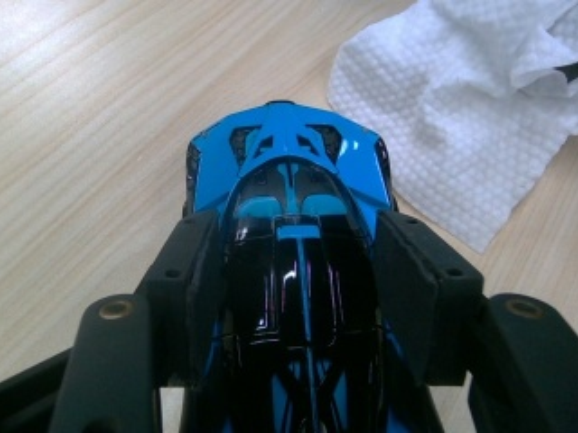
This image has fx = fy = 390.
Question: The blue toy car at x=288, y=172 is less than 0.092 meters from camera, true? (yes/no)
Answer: no

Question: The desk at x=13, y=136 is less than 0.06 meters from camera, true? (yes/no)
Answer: no

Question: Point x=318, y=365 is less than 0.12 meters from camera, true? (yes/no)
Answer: yes

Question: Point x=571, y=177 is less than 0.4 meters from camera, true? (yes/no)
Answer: yes

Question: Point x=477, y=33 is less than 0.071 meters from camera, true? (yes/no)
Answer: no

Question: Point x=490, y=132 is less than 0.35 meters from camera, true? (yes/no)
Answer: yes

